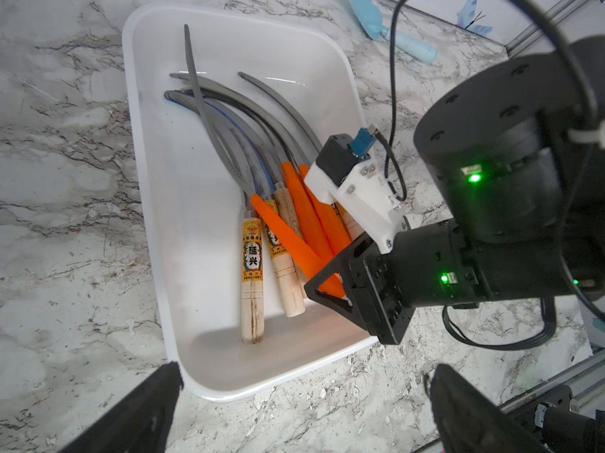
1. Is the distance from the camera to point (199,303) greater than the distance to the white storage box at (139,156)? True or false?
true
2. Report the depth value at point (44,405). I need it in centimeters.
approx. 21.0 centimeters
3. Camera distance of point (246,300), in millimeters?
approx. 272 millimeters
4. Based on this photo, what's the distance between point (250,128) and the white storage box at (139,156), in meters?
approx. 0.148 meters
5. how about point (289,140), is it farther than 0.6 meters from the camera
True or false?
false
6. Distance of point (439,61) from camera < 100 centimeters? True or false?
true
